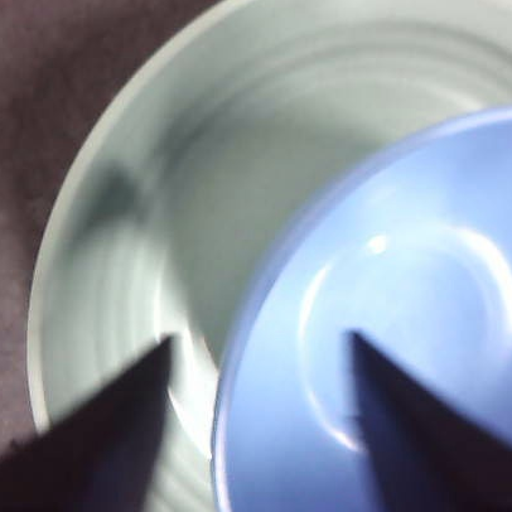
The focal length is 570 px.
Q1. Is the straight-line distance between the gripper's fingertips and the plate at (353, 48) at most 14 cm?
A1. Yes

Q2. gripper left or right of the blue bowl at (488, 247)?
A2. left

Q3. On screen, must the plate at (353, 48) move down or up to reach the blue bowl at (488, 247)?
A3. down

